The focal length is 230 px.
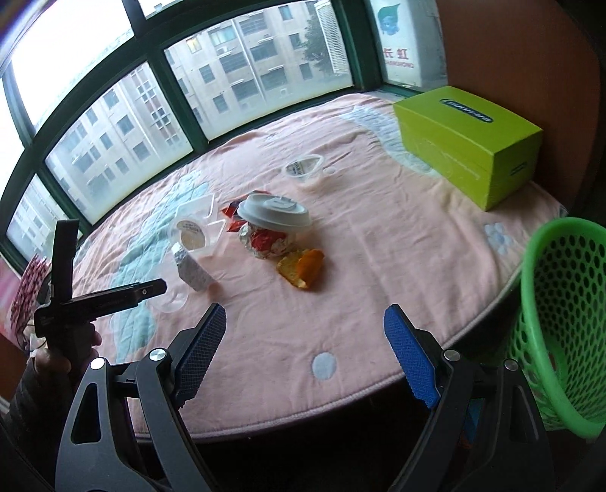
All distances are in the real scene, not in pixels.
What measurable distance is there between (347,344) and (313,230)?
0.495 feet

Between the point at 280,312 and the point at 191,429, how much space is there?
0.166 m

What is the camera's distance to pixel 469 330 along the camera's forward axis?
159 millimetres

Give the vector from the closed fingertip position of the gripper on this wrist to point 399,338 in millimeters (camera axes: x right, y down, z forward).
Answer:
(42, 6, -35)

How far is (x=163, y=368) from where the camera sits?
0.062 meters

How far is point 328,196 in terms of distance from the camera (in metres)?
0.332

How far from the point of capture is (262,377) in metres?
0.189

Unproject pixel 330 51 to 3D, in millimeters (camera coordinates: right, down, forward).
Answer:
(88, -664, 594)

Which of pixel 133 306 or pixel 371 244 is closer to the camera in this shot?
pixel 133 306

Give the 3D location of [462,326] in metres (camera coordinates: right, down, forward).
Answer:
(0.138, 0.072, 0.162)

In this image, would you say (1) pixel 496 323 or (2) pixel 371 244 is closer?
(1) pixel 496 323

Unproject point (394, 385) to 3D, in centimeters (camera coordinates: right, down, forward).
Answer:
(7.4, 11.6, 15.7)

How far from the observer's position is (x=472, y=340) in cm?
16.3

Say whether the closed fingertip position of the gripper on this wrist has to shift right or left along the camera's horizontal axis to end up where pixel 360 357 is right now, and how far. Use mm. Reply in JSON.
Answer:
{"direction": "right", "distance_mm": 46}

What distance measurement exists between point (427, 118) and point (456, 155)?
65 millimetres

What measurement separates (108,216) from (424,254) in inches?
38.59

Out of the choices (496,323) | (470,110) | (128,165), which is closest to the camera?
(496,323)

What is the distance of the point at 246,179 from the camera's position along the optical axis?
0.446 meters

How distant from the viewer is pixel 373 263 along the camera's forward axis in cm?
23.6

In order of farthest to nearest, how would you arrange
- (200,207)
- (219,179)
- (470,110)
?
1. (219,179)
2. (200,207)
3. (470,110)

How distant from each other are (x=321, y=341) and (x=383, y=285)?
3.13 inches

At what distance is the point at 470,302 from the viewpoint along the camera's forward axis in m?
0.171

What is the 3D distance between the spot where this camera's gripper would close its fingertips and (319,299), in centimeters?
10.1

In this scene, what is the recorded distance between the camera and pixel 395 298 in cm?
20.3

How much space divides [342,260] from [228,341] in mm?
152

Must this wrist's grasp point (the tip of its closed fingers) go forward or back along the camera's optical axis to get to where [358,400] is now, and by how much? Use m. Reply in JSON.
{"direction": "forward", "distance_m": 0.026}

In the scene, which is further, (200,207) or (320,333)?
(200,207)
